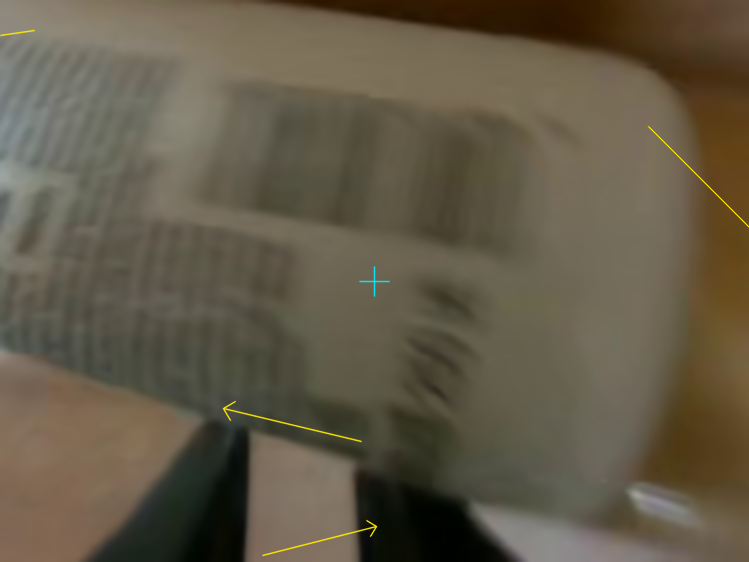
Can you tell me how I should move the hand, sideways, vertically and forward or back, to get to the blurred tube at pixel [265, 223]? 0 cm to the left, 4 cm up and 0 cm back.
